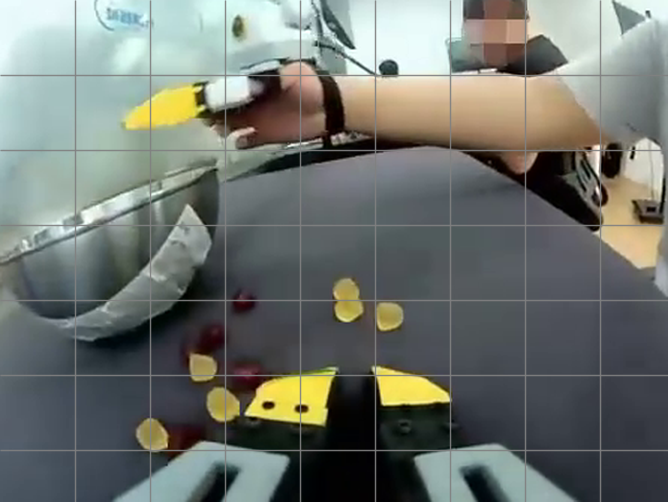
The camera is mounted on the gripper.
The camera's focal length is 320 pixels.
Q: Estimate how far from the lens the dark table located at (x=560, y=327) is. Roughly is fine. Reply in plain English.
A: The depth is 5 inches.
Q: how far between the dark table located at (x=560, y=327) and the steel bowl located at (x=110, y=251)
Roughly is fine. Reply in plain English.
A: That's roughly 9 inches.
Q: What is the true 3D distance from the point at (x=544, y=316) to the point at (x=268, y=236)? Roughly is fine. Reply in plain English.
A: Best guess: 11 inches.
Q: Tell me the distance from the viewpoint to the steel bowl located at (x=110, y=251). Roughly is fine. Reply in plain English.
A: 5 inches, roughly.
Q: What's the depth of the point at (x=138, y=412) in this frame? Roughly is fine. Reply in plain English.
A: Its depth is about 5 inches.
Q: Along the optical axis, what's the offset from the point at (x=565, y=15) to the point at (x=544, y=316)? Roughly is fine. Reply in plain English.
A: Close to -79 inches.
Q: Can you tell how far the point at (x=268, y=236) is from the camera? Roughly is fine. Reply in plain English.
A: The camera is 13 inches from the point at (x=268, y=236).
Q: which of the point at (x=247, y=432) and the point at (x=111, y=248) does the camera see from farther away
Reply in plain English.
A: The point at (x=111, y=248) sits farther back.
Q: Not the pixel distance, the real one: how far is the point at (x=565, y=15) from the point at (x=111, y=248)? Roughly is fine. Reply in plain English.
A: approx 174 inches
